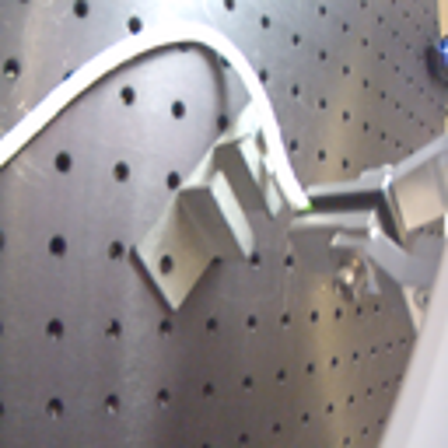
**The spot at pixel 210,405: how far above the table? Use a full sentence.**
Relative to the table, the height of the spot at pixel 210,405 is 0.0 centimeters.

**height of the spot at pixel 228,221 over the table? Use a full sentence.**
The spot at pixel 228,221 is 2.9 centimeters above the table.

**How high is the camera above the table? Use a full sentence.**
The lens's height over the table is 14.3 centimeters.

